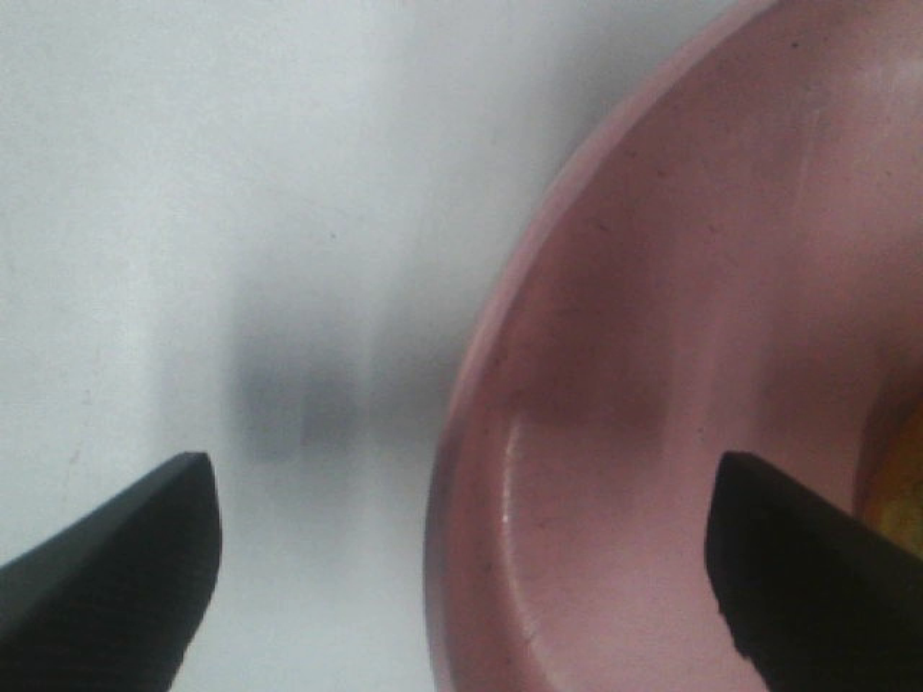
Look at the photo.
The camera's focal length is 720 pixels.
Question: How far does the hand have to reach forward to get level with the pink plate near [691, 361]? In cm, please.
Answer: 2.5

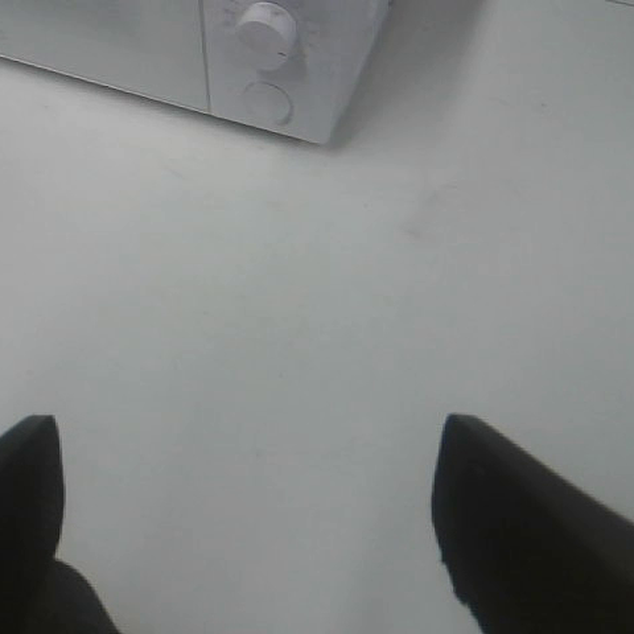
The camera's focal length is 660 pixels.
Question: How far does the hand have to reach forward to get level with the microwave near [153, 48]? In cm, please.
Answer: 39.0

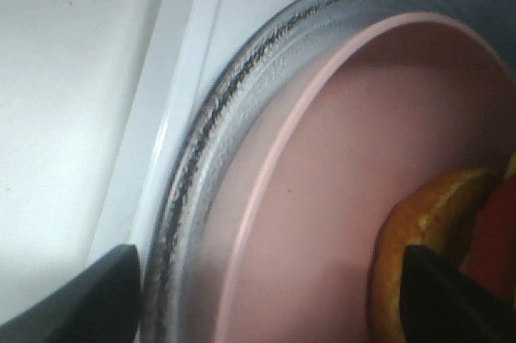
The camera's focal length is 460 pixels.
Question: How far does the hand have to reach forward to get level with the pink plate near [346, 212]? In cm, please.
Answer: 5.9

